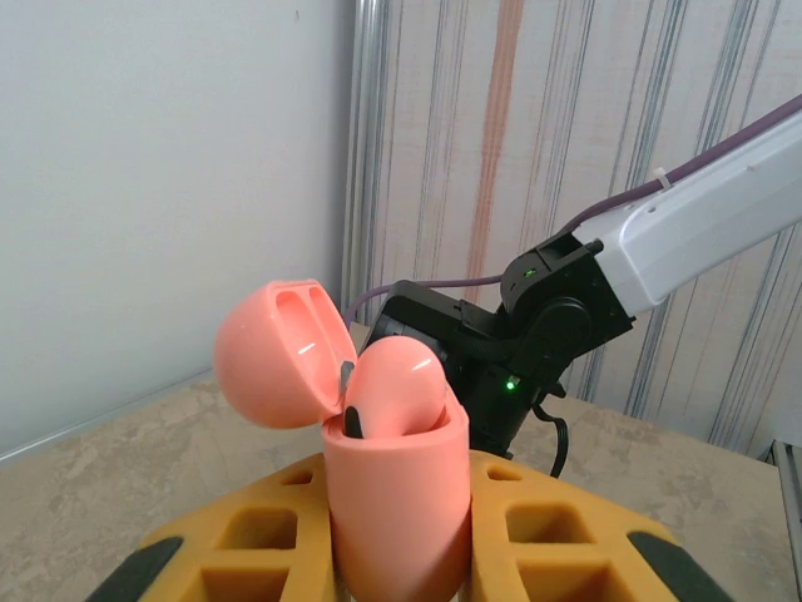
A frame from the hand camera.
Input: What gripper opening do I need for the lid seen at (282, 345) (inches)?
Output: Approximately 0.8 in
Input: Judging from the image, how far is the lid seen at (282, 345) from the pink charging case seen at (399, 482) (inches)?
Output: Approximately 0.9 in
